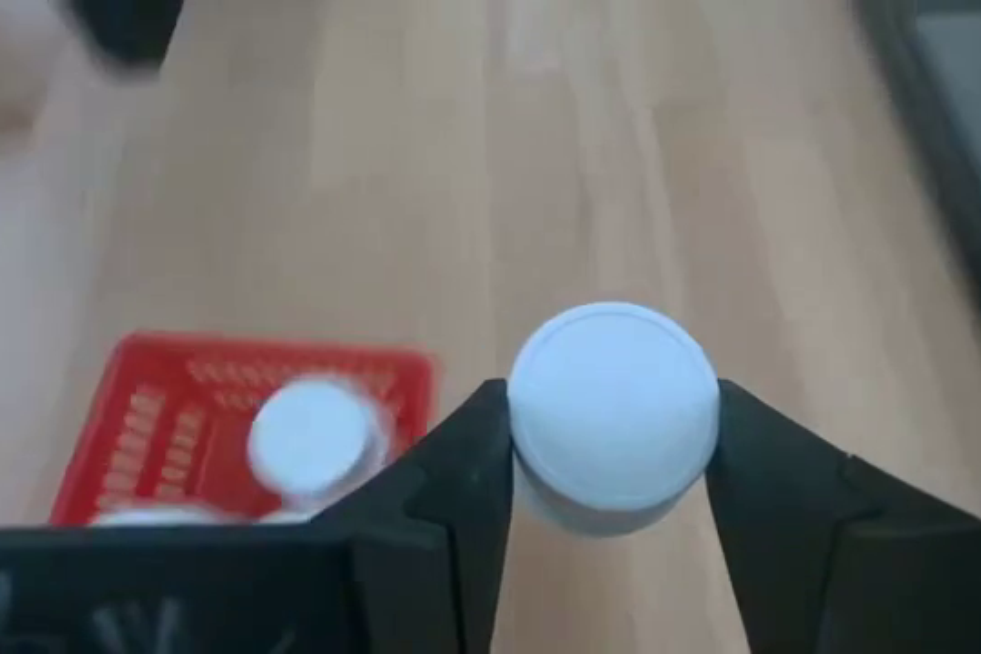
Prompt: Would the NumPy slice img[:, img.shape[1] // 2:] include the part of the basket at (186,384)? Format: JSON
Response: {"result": "no"}

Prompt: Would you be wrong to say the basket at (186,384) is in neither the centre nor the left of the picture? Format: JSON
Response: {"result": "yes"}

